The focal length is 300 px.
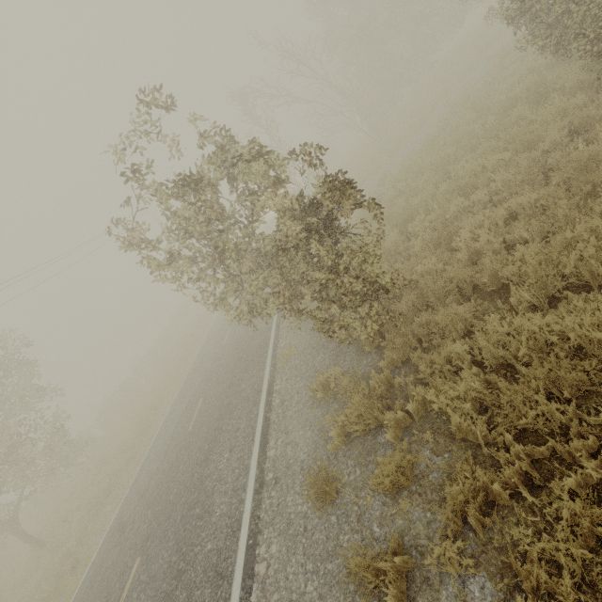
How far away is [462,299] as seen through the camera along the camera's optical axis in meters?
5.62

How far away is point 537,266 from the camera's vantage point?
13.6ft

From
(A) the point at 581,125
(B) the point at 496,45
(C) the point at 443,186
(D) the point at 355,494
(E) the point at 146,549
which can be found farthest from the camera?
(B) the point at 496,45

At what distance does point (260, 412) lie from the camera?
7.65 m

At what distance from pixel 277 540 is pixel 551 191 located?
23.3ft

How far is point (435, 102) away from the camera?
18594mm

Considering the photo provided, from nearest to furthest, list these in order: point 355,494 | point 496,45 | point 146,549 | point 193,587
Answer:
point 355,494, point 193,587, point 146,549, point 496,45

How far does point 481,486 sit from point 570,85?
30.1 feet

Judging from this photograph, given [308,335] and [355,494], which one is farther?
[308,335]

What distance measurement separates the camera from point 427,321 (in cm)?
559

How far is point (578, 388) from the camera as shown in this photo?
342 centimetres

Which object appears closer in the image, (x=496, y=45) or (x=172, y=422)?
(x=172, y=422)

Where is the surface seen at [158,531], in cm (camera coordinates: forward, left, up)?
(704, 333, -540)

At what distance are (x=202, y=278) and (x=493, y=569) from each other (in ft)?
23.8

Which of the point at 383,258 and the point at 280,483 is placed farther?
the point at 383,258

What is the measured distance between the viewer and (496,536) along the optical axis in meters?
2.89

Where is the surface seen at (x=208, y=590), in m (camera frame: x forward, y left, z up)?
(4.84, 1.49, -4.65)

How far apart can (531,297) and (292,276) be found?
4.32m

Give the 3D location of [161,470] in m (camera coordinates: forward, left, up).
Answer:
(9.47, 4.39, -5.34)

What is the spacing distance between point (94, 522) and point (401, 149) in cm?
2286

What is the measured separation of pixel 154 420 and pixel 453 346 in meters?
15.2

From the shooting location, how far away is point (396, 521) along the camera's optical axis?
3.64m

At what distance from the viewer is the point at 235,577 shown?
4.67 metres
